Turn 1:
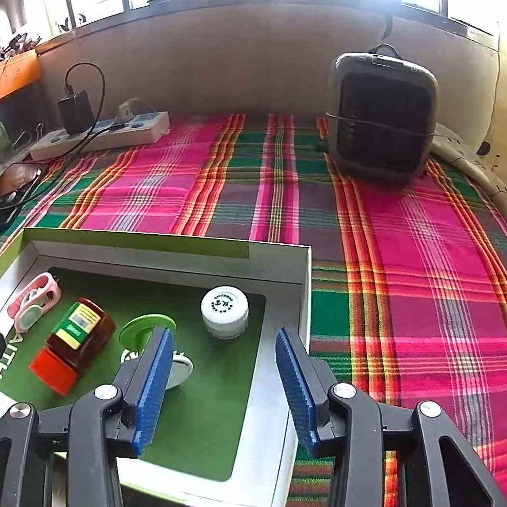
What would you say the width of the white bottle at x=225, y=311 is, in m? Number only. 0.027
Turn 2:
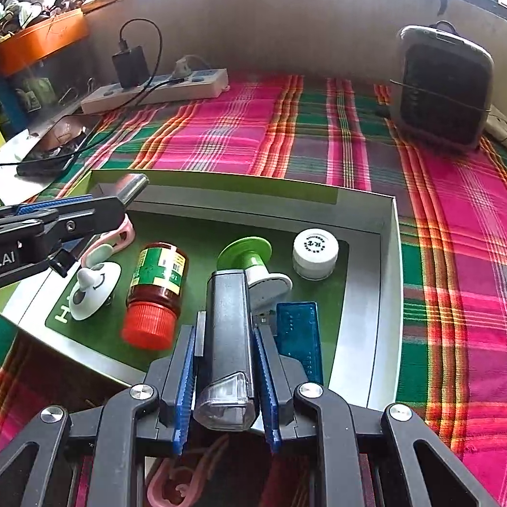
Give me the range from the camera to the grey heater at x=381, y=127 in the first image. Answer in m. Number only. 0.247
